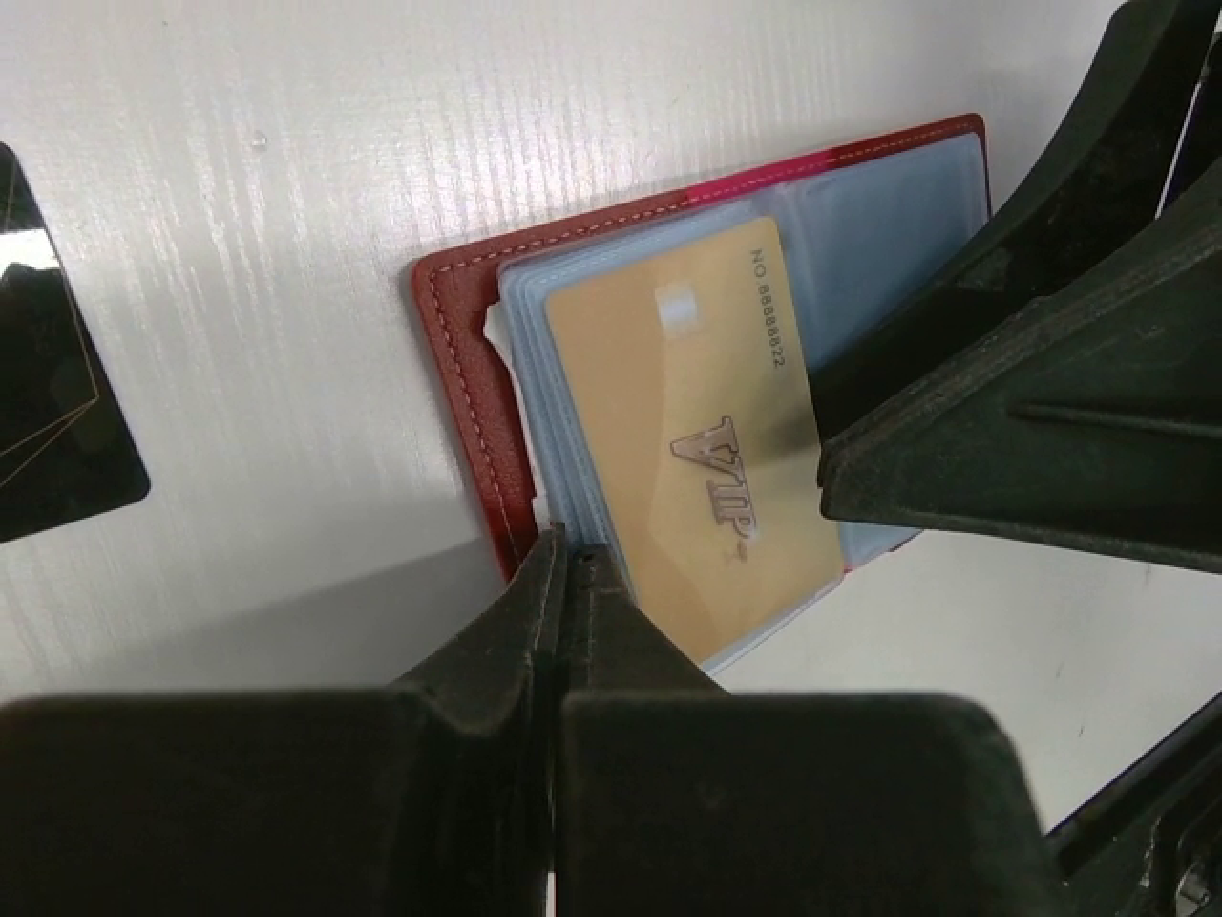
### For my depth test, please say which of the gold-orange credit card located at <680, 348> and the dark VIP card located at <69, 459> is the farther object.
gold-orange credit card

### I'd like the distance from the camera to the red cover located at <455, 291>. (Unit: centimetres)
13.5

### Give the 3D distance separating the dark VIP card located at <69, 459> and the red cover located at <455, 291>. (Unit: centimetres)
6.6

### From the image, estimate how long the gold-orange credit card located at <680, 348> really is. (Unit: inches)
3.3

